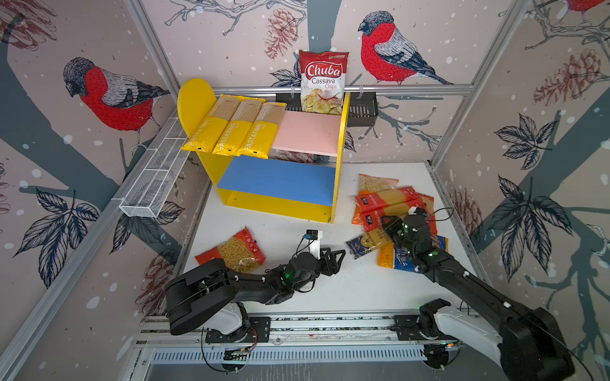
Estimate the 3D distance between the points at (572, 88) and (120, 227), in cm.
128.9
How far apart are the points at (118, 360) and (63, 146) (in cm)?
60.8
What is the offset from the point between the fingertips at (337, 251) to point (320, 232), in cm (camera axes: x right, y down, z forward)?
-6.1, -8.1, -6.0
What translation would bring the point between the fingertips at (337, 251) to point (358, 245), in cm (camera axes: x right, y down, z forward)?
9.1, 0.3, 9.0
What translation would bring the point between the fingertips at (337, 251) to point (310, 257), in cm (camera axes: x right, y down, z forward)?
-9.2, -3.2, -15.8
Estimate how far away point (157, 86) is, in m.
0.849
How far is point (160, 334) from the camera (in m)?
0.750
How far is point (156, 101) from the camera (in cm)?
85.2
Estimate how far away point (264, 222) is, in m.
1.014
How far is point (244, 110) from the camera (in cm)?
81.6
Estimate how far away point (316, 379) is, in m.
0.674
